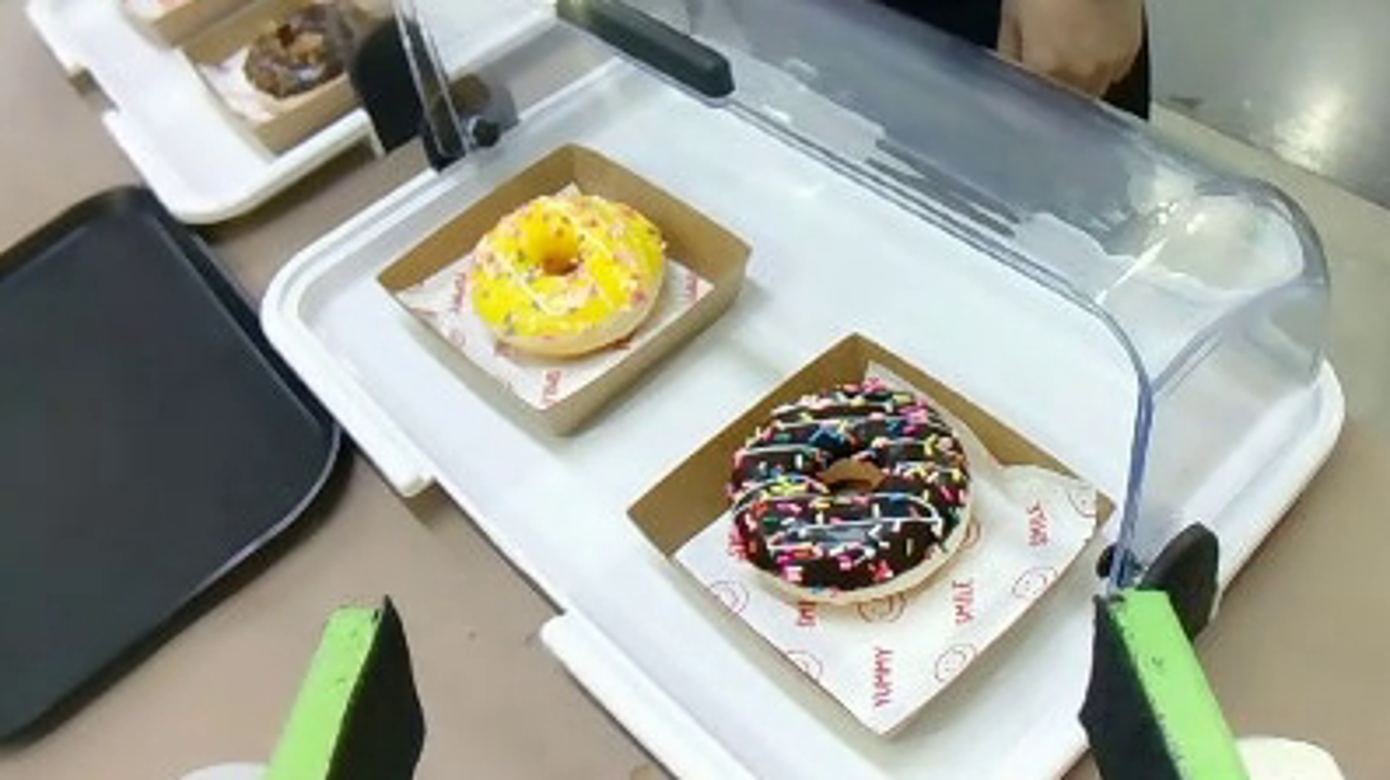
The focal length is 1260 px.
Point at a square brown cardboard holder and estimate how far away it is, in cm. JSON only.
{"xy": [695, 236], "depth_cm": 60.6}
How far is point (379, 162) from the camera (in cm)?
72.4
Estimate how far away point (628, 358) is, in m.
0.557
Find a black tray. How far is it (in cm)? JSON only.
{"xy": [78, 445], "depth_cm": 57.6}
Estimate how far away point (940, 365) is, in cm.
56.4
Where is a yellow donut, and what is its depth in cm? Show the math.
Location: (568, 271)
Opposite edges: (470, 274), (663, 274)
Apparent size = 663 − 470 = 193 px
Physical size ≈ 9.5 cm
Distance = focal length × physical size / apparent size = 1260 × 9.5 / 193 = 62.0 cm
